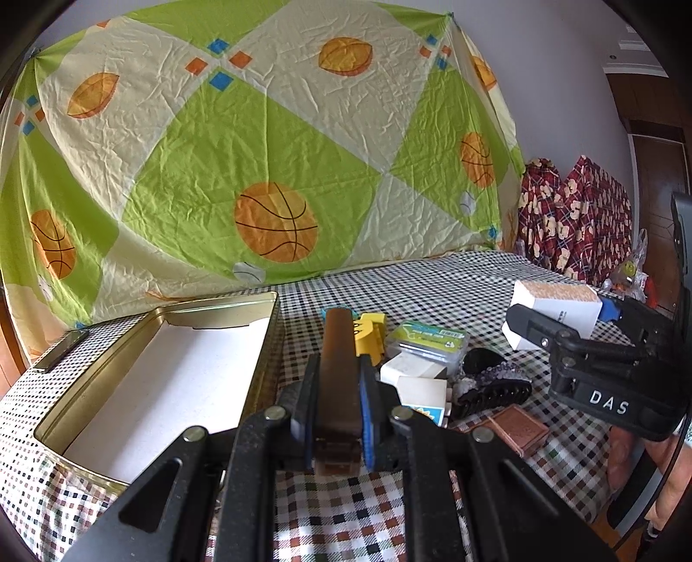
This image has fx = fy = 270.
Has point (434, 87) got more than 20 cm of space between it and the camera? True or false?
true
Is point (348, 132) more distant from the camera than 100 cm? True or false?
false
Tell me if point (170, 474) is farther away than point (207, 247). True or false?
false
Point (371, 109) vs point (170, 120), which is nearer the lens?
Should be point (170, 120).
From the viewpoint of this shot, is point (545, 209) under 160 cm away? True or false?
true
